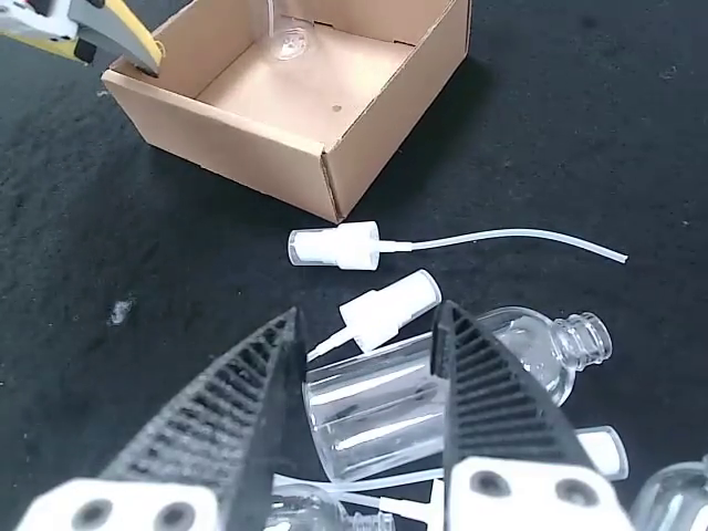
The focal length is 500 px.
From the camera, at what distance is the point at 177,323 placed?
247 millimetres

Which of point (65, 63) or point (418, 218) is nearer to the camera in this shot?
point (418, 218)

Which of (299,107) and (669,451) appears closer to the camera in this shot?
(669,451)

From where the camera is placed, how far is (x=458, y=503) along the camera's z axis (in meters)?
0.074

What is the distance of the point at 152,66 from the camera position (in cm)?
28.3

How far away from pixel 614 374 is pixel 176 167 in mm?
256

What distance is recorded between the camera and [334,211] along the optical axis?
0.253m

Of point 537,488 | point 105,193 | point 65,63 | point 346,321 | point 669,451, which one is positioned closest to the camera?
point 537,488

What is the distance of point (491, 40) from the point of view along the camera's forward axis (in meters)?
0.326

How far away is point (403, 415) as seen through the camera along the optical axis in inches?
7.33

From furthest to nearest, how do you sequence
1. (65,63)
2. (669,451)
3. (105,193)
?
(65,63), (105,193), (669,451)

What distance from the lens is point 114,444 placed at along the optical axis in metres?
0.219

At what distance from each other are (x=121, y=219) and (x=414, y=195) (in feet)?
0.553

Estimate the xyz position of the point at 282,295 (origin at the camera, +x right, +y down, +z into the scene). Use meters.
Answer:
(-0.031, 0.018, 0.244)

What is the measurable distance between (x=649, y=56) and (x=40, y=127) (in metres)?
0.401

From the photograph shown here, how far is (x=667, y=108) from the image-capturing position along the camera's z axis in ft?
0.884

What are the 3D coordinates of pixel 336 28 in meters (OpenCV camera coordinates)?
(-0.007, -0.163, 0.355)

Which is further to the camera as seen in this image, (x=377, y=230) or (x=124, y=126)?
(x=124, y=126)

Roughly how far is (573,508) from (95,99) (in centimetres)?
39.3

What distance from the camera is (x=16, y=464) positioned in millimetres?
223

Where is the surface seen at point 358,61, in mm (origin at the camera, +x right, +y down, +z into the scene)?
(8, -131, 333)

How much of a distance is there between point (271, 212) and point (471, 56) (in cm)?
16.5

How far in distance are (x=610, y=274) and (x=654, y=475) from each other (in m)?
0.083
